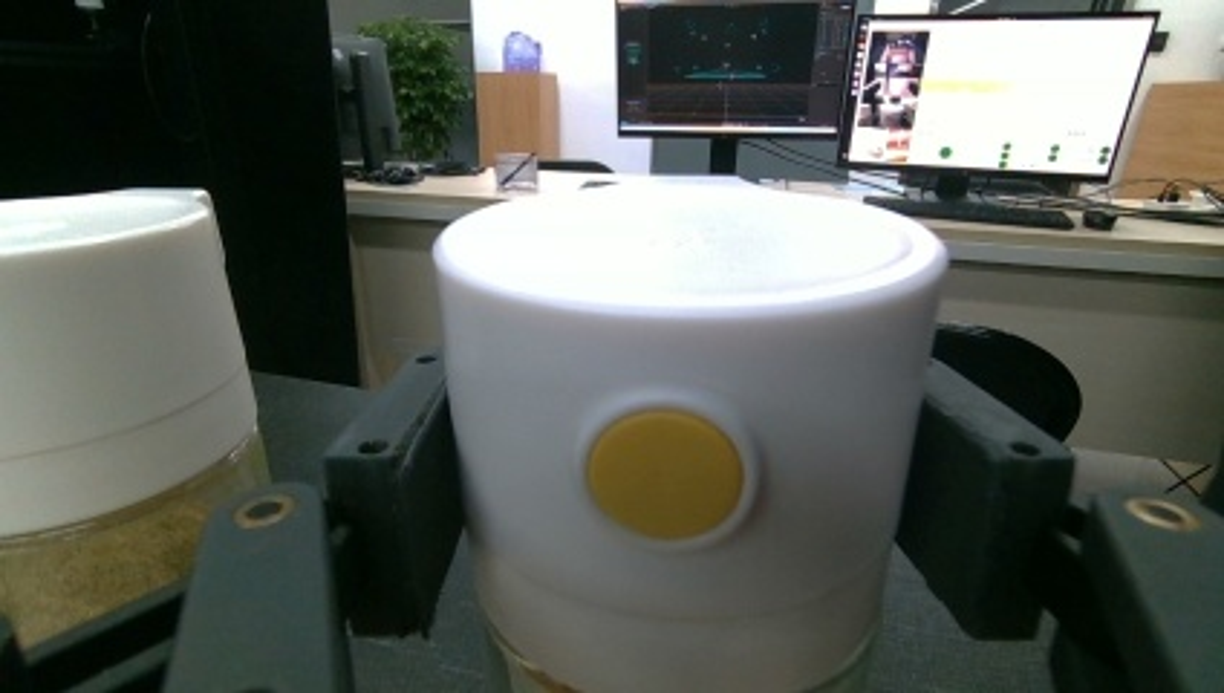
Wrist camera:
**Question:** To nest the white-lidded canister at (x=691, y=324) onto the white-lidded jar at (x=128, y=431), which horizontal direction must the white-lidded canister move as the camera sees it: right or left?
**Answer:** Left.

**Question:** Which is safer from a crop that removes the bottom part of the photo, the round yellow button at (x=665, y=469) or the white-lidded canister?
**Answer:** The white-lidded canister.

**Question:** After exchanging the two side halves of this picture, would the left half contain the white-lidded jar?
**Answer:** No.

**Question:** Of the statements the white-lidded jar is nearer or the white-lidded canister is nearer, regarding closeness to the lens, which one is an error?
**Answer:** The white-lidded jar is nearer.

